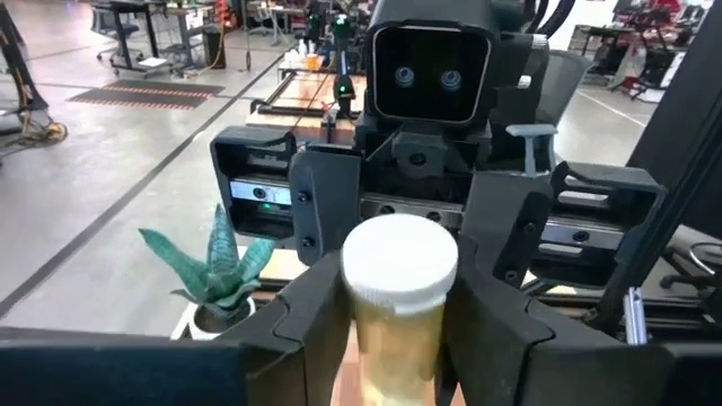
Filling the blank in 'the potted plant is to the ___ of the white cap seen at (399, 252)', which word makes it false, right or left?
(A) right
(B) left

(A)

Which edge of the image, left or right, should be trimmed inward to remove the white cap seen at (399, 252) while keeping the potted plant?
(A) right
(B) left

(A)

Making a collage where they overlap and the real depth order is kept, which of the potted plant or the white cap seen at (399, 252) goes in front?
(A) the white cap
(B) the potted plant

(A)

